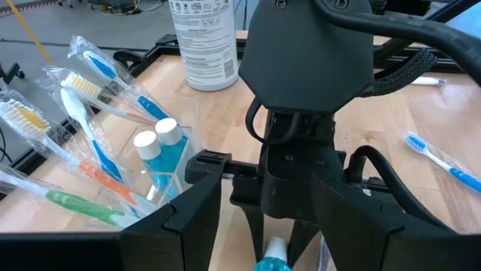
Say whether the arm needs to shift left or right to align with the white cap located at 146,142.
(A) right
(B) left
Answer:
B
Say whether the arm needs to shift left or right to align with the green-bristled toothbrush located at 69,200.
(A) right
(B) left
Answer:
B
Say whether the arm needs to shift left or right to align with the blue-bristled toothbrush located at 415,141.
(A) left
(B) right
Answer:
B
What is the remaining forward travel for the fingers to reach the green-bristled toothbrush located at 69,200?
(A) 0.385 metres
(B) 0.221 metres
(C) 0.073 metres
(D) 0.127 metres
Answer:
C
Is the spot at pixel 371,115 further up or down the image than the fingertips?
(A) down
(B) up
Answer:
B
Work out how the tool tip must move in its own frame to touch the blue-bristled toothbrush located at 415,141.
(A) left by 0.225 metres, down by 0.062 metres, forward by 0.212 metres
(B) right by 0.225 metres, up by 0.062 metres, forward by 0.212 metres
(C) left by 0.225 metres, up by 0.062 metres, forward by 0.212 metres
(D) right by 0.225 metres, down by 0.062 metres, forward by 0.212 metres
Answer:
D
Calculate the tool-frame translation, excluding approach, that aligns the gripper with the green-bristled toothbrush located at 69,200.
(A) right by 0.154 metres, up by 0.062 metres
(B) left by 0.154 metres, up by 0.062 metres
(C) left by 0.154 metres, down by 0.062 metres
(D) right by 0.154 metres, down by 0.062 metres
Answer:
C
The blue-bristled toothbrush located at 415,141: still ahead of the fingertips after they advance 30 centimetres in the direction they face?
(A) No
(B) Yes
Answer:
A
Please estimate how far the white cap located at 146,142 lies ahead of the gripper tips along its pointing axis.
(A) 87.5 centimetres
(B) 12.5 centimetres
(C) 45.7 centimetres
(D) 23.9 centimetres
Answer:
B
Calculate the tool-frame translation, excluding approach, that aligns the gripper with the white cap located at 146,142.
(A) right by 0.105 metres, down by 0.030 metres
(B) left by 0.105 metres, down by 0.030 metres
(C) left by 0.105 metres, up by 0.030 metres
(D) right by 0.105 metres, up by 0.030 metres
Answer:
B
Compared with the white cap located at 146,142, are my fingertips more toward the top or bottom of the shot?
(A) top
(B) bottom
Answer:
B
